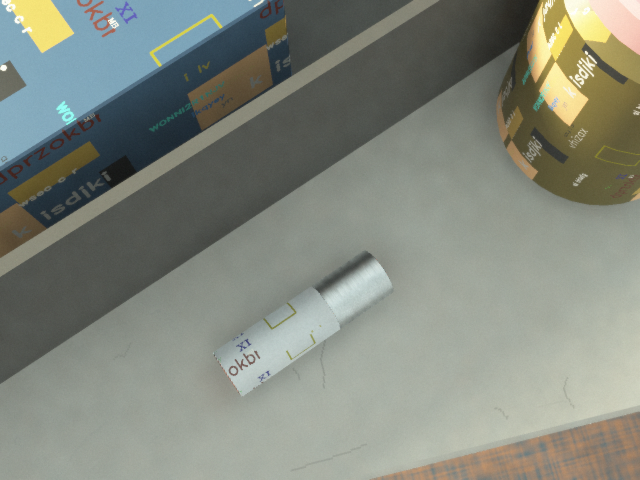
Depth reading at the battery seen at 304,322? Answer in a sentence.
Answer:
From where the picture was taken, the battery seen at 304,322 is about 26.4 cm away.
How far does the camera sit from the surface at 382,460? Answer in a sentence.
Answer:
The depth of the surface at 382,460 is 26.8 cm.
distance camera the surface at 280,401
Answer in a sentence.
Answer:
The surface at 280,401 appears at a camera distance of 27.4 cm.
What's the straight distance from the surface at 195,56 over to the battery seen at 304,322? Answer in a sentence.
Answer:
The direct distance between the surface at 195,56 and the battery seen at 304,322 works out to 9.4 cm.
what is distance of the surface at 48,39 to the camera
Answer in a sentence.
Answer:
The distance between the camera and the surface at 48,39 comes out to 24.0 cm.
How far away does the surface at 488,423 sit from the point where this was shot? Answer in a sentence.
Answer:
The surface at 488,423 lies at roughly 27.2 cm from the camera.
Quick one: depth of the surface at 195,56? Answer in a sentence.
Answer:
Measured from the camera, the surface at 195,56 is 24.2 cm away.
